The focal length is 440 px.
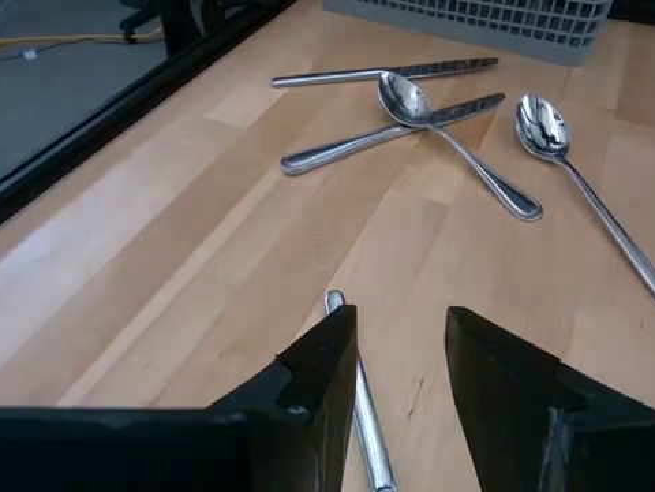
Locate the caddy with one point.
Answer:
(475, 17)

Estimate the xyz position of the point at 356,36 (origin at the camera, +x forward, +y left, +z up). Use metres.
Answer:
(0.487, -0.033, 0.231)

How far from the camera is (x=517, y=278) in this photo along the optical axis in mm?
264

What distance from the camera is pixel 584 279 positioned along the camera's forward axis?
0.259 meters

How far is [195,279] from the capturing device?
0.282 m

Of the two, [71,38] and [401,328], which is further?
[71,38]

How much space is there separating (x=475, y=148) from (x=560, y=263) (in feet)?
0.398

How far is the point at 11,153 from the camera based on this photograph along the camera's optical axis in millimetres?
1831

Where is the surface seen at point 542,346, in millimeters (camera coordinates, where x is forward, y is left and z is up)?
(234, -117, -55)

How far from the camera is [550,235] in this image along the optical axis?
28.4 cm

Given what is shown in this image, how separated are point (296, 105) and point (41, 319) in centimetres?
26.0

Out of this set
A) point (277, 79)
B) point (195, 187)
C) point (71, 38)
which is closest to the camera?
point (195, 187)

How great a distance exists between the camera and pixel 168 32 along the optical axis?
202.5 centimetres

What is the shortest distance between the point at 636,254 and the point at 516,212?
7.6cm

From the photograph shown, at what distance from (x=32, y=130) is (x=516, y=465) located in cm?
232.3

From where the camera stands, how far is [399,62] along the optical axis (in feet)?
1.453

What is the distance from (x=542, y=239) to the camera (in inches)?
11.08

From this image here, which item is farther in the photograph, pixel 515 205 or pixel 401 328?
pixel 515 205
